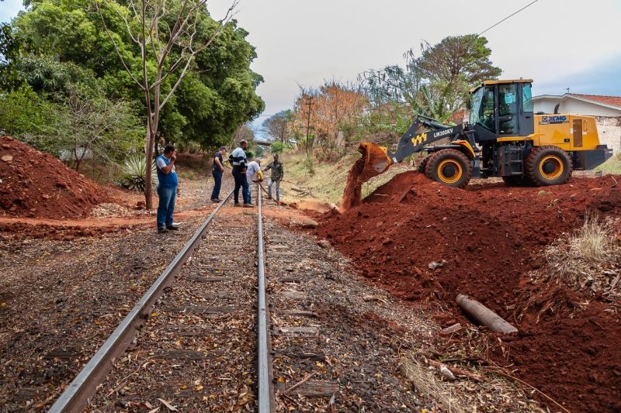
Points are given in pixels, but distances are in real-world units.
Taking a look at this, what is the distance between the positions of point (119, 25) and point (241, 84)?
896 cm

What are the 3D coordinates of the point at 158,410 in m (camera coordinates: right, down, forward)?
(-1.07, 1.44, 2.94)

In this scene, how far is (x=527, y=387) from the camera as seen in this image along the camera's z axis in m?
3.84

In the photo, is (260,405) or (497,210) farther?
(497,210)

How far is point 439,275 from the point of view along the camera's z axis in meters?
6.18

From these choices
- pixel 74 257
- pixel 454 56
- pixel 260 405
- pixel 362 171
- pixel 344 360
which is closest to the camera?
pixel 260 405

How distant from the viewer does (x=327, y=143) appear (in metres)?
33.8

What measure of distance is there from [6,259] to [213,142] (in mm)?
22286

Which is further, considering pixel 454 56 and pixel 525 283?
pixel 454 56

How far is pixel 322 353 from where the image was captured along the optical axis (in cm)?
376

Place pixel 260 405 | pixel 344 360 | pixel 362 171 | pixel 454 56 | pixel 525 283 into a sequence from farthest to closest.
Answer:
1. pixel 454 56
2. pixel 362 171
3. pixel 525 283
4. pixel 344 360
5. pixel 260 405

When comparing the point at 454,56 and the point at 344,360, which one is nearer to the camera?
the point at 344,360

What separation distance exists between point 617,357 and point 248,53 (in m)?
28.4

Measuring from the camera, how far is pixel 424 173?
37.1 ft

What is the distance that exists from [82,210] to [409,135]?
924 centimetres

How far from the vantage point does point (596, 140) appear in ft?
39.0

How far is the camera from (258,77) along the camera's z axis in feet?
142

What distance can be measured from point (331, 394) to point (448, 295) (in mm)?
3199

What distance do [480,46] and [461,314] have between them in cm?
2970

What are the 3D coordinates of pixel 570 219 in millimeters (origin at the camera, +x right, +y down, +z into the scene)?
(4110, 209, 6594)

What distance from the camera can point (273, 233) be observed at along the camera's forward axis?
894 centimetres

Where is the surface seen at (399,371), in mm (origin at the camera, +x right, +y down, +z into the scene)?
(800, 1488, 3750)

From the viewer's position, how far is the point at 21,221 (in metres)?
9.67
